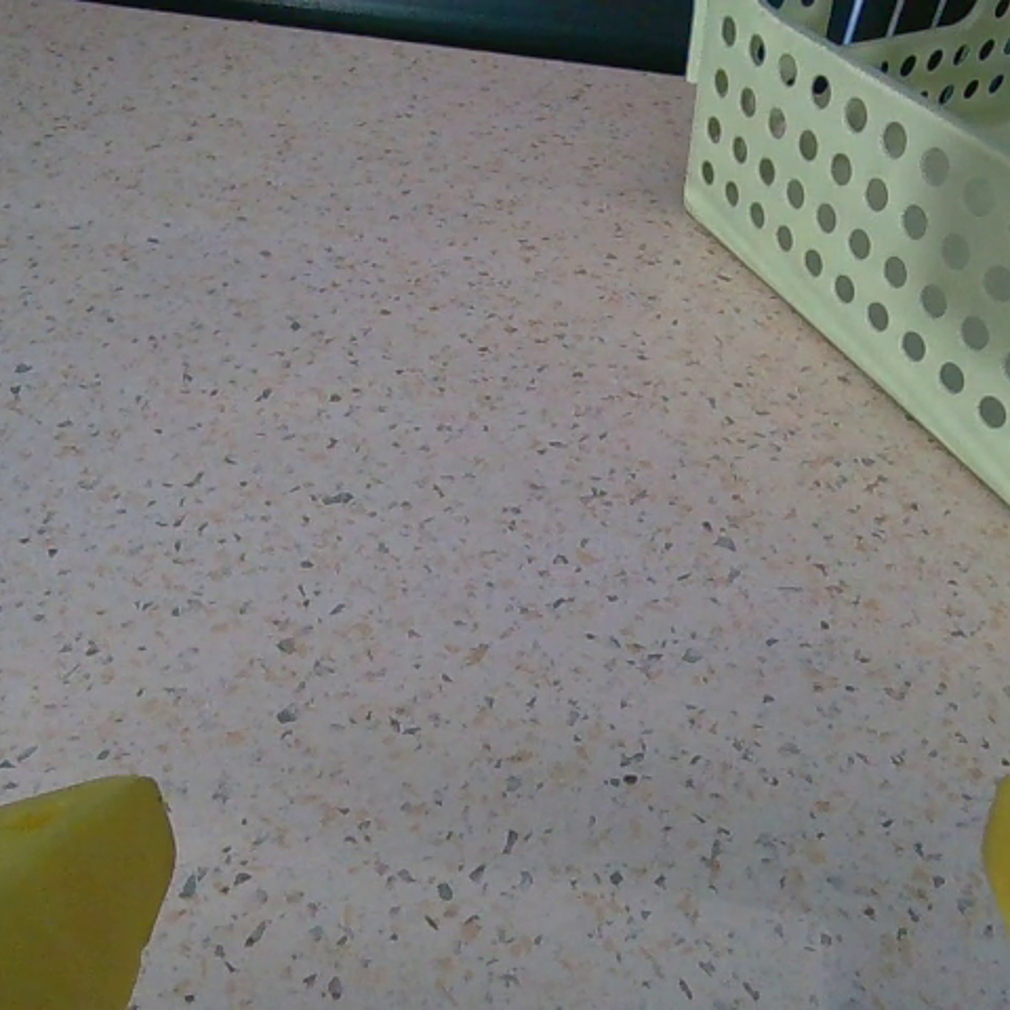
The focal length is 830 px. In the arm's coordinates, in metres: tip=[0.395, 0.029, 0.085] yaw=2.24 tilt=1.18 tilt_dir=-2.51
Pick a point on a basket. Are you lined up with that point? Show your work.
Basket: pixel (987, 198)
Going straight down, the gripper lands at: (541, 972)
Gap right in the picture ≈ 0.101 m
Gap up in the picture ≈ 0.148 m
Picture right, in the arm's axes = (cos(yaw), sin(yaw)) = (cos(2.24), sin(2.24)) = (-0.620, 0.784)
Picture up, in the arm's axes = (-sin(yaw), cos(yaw)) = (-0.784, -0.620)
Move = gap right * picture right + gap up * picture up = 0.101 * (-0.620, 0.784) + 0.148 * (-0.784, -0.620) = (-0.179, -0.013) m
New position = tip + move = (0.395, 0.029) + (-0.179, -0.013) = (0.216, 0.016) m
Distance to move = sqrt((-0.179)^2 + (-0.013)^2) = 0.179 m
Lined up (within 0.02 m)? 0.179 >= 0.02, so no
